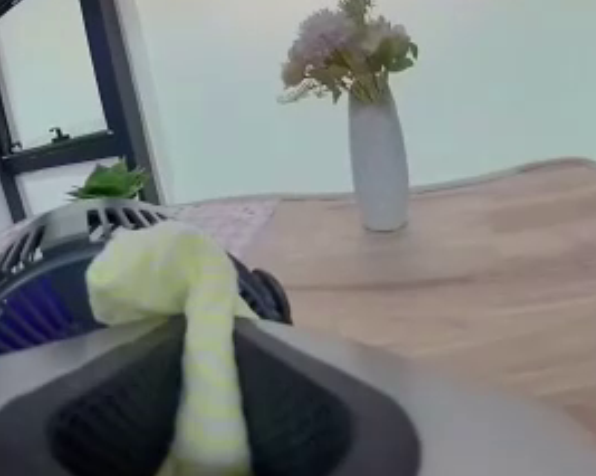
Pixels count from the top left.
How far into the scene is the yellow cloth near (210, 369), counting from the camera?
A) 40 millimeters
B) 172 millimeters
C) 66 millimeters
D) 106 millimeters
Answer: D) 106 millimeters
how far is it the yellow cloth near (210, 369) to the spot at pixel (161, 168)
A) 1202 millimeters
B) 298 millimeters
C) 148 millimeters
D) 598 millimeters
Answer: A) 1202 millimeters
From the viewpoint of this shot, is the spot at pixel (436, 282) under 200 millimeters away?
A) No
B) Yes
Answer: A) No
Compute the norm of the vector from the spot at pixel (121, 340) to the spot at pixel (436, 282).
A) 169 millimeters
B) 332 millimeters
Answer: B) 332 millimeters
Which sits further from the lens, the spot at pixel (148, 30) or the spot at pixel (21, 320)?
A) the spot at pixel (148, 30)
B) the spot at pixel (21, 320)
Answer: A) the spot at pixel (148, 30)
